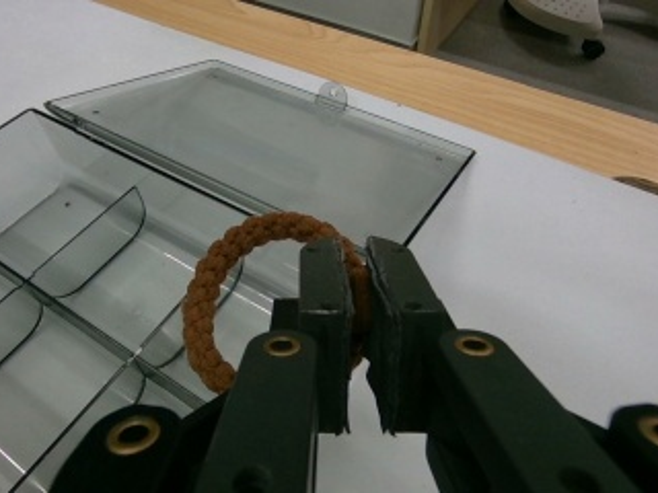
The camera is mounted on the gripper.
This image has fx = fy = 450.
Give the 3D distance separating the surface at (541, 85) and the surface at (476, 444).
Estimated: 155.6 cm.
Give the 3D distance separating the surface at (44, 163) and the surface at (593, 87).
Estimated: 156.4 cm.
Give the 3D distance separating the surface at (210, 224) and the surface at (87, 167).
Estimated: 7.9 cm.
